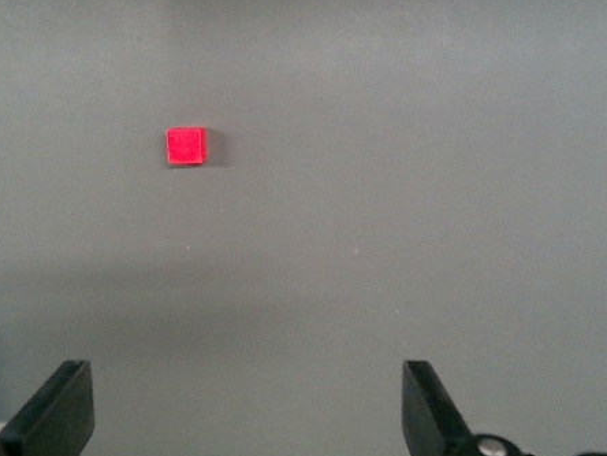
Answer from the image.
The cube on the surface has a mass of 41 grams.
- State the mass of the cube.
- The cube has a mass of 41 grams.
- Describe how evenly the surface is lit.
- The lighting is somewhat uneven, with a soft, darker shadowy band toward the lower left.
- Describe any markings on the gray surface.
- The surface is mostly plain, with a few tiny pale specks scattered on it.
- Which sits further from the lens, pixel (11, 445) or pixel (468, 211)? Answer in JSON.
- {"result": "pixel (468, 211)"}
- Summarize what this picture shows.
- A small red cube sits on a plain gray surface, with the dark fingers of a gripper visible at the bottom edge.
